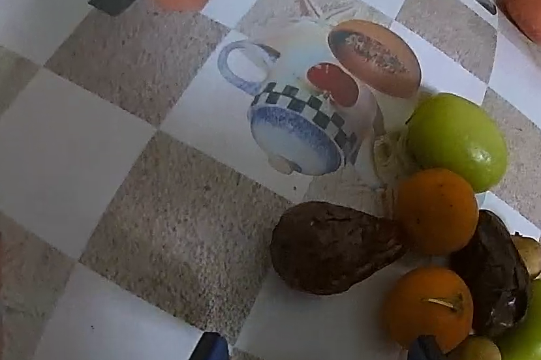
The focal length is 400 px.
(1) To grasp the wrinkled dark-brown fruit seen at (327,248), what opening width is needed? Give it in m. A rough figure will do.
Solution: 0.03 m
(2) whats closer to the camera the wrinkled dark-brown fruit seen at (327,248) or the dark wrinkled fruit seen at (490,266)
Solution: the wrinkled dark-brown fruit
